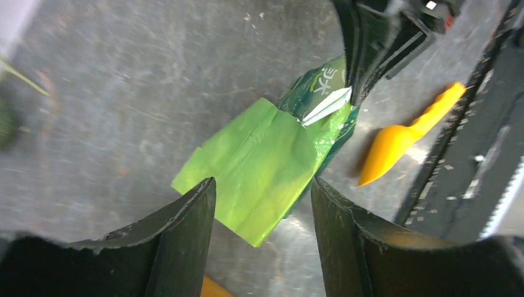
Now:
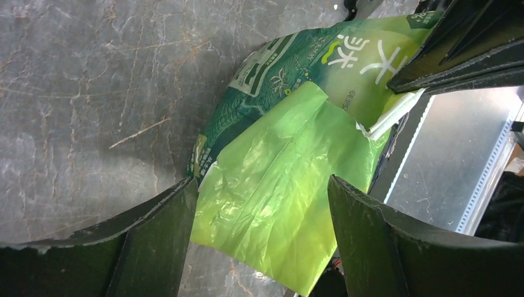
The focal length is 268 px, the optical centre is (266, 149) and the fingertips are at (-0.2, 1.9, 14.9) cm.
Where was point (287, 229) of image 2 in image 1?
[249, 199]
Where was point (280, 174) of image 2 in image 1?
[246, 160]
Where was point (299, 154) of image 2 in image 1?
[260, 145]
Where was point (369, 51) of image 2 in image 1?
[336, 79]
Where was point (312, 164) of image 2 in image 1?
[271, 152]
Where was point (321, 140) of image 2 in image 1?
[277, 135]
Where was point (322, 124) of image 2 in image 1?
[277, 124]
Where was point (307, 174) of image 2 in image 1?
[267, 160]
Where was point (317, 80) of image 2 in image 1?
[305, 103]
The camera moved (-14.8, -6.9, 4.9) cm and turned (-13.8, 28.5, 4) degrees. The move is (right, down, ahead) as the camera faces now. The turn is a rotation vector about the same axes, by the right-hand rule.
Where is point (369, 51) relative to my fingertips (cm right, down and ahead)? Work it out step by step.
Same point in image 1: (336, 79)
Lens distortion: small
Without the rotation = (336, 79) rotated by (13.8, -28.5, -4) degrees = (191, 2)
Disparity in x = 191 - 369 = -178 px
Pixels from centre = 191 - 266 = -75 px
Depth = (focal length · move right - pixels from centre · move ahead) / disparity = (268 · (-14.8) - (-75) · 4.9) / (-178) = (-3966.4 - (-367.5)) / (-178) = -3598.9 / (-178) = 20.2 cm
Right of the camera = (x - centre x) · depth / focal length = (369 - 266) · 20.2 / 268 = 7.8 cm
Down from the camera = (y - centre y) · depth / focal length = (51 - 149) · 20.2 / 268 = -7.4 cm
Offset = (right, down, depth) - fingertips = (7.8, -7.4, 20.2) - (-0.2, 1.9, 14.9) = (8.0, -9.3, 5.3) cm
Between the fingers? no
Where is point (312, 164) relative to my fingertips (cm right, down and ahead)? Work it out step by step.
Same point in image 1: (271, 152)
Lens distortion: small
Without the rotation = (271, 152) rotated by (13.8, -28.5, -4) degrees = (122, 86)
Disparity in x = 122 - 312 = -190 px
Pixels from centre = 122 - 266 = -144 px
Depth = (focal length · move right - pixels from centre · move ahead) / disparity = (268 · (-14.8) - (-144) · 4.9) / (-190) = (-3966.4 - (-705.6)) / (-190) = -3260.8 / (-190) = 17.2 cm
Right of the camera = (x - centre x) · depth / focal length = (312 - 266) · 17.2 / 268 = 3.0 cm
Down from the camera = (y - centre y) · depth / focal length = (164 - 149) · 17.2 / 268 = 1.0 cm
Offset = (right, down, depth) - fingertips = (3.0, 1.0, 17.2) - (-0.2, 1.9, 14.9) = (3.2, -0.9, 2.3) cm
Between the fingers? no
